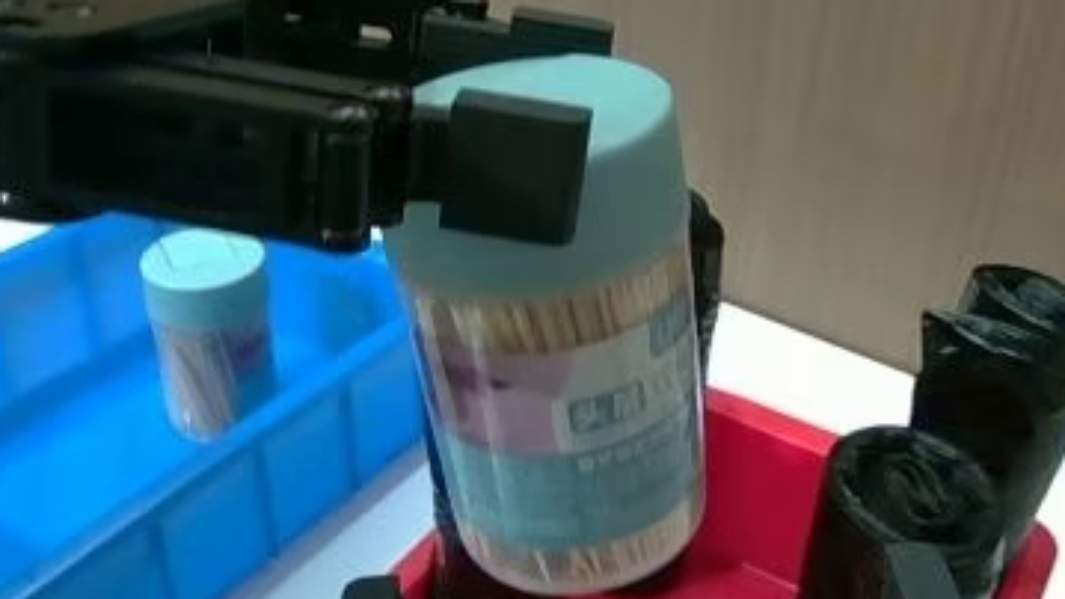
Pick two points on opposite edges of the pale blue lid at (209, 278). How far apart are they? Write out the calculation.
Actual span ≈ 4.7 cm
Edges: (143, 278), (265, 278)
Span in the image = 265 - 143 = 122 px
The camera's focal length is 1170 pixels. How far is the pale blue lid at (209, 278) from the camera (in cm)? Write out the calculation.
Distance from the camera = focal length · actual span / span in the image = 1170 · 4.7 / 122 = 45.1 cm
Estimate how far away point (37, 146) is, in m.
0.142
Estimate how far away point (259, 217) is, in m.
0.144
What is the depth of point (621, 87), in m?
0.184
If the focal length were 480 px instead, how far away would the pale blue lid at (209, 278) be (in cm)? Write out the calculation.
Distance from the camera = focal length · actual span / span in the image = 480 · 4.7 / 122 = 18.5 cm
